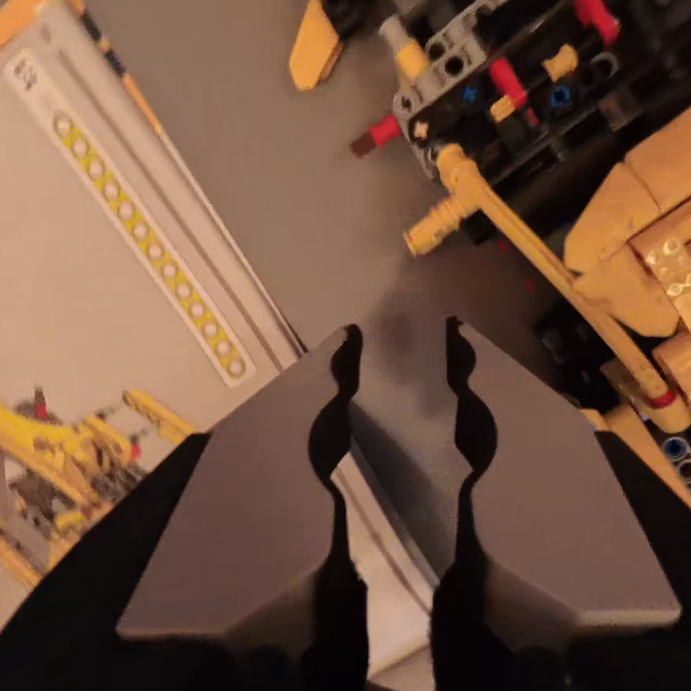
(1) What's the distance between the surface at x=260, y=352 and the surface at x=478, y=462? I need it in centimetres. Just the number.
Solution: 10.9
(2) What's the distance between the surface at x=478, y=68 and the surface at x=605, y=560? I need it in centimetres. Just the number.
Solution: 13.1
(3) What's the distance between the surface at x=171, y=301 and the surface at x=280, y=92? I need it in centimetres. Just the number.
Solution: 8.0
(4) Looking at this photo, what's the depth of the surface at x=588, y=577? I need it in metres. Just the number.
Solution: 0.064
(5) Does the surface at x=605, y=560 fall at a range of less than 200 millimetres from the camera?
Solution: yes
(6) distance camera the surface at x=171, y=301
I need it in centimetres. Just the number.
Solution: 19.8
